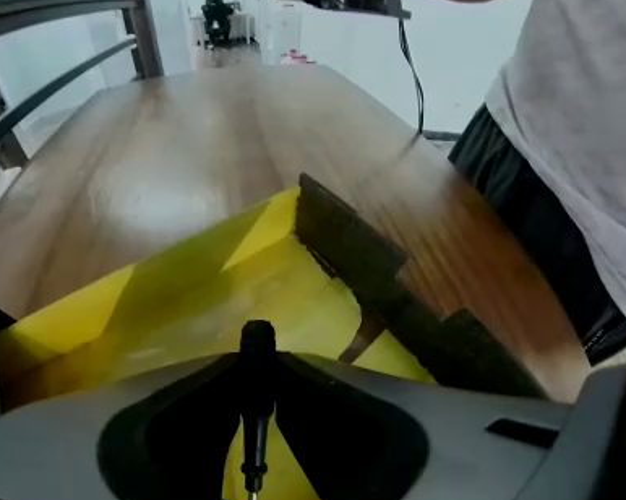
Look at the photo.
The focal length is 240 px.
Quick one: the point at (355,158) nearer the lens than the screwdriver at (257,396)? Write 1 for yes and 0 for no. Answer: 0
